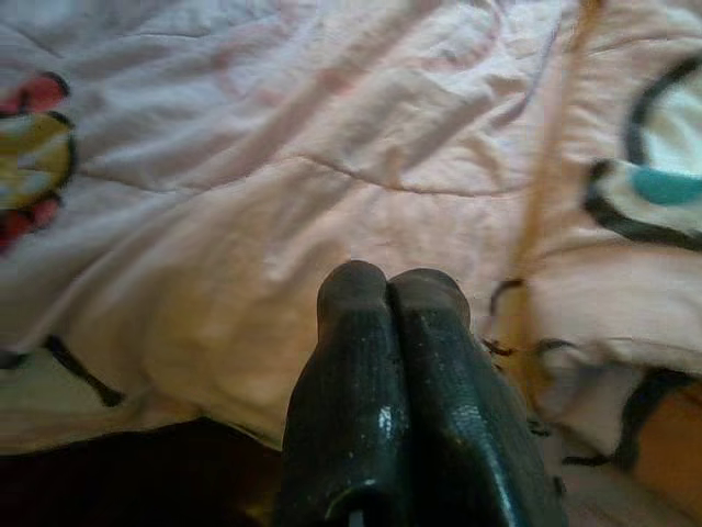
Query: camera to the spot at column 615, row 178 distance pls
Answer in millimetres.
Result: 192
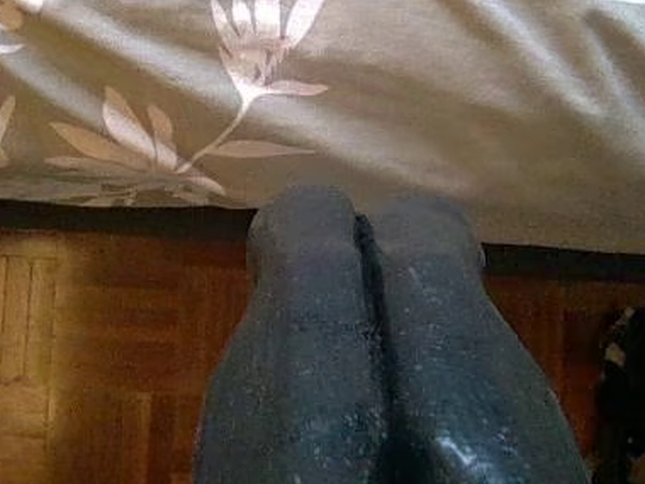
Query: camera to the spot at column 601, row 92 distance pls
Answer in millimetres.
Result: 270
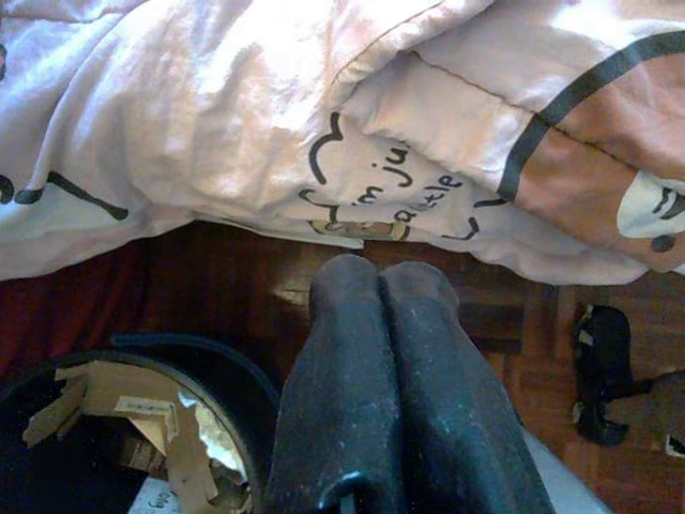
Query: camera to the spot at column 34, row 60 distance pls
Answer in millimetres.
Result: 244
